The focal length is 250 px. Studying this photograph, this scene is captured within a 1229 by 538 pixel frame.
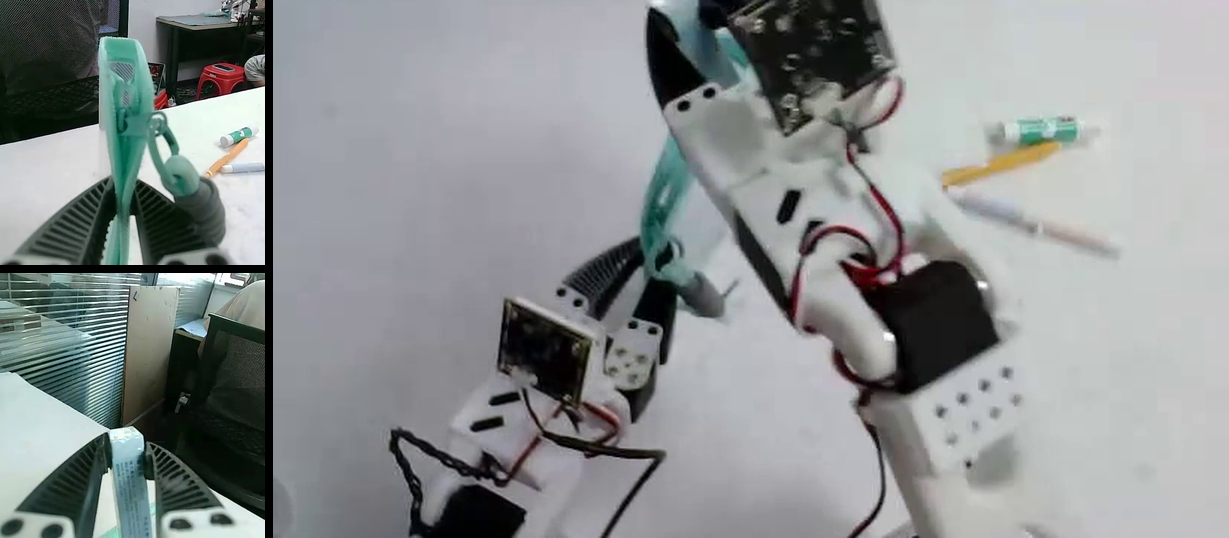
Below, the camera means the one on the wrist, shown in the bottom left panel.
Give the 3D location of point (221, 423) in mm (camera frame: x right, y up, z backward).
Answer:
(302, -61, -842)

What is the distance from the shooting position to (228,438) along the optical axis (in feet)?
2.796

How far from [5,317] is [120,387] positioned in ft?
2.239

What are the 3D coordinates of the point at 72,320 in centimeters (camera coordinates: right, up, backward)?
(-22.0, 31.5, -93.2)

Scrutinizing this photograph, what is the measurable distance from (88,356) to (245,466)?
74.6cm

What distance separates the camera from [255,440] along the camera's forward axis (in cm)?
79.6

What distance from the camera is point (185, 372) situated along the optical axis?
173.5 cm

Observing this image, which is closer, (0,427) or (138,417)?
(0,427)

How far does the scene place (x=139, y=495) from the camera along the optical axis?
13.4 centimetres

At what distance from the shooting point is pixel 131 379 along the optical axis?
128.3 cm

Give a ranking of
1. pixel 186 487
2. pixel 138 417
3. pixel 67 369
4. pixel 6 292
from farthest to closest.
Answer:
1. pixel 138 417
2. pixel 67 369
3. pixel 6 292
4. pixel 186 487

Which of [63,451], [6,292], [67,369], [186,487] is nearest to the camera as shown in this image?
[186,487]

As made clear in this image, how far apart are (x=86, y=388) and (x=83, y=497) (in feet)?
3.442

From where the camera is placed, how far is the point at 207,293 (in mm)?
1887

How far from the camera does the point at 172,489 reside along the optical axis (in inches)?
3.70

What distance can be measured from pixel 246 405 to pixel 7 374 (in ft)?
2.554

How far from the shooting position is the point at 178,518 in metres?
0.078

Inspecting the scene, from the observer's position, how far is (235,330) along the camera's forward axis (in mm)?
669

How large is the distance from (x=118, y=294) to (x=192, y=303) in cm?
83.8

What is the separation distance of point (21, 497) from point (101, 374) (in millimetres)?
807

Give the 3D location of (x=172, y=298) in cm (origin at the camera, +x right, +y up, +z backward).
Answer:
(21.5, 57.7, -133.7)

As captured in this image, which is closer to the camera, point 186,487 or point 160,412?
point 186,487

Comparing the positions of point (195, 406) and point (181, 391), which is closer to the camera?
point (195, 406)
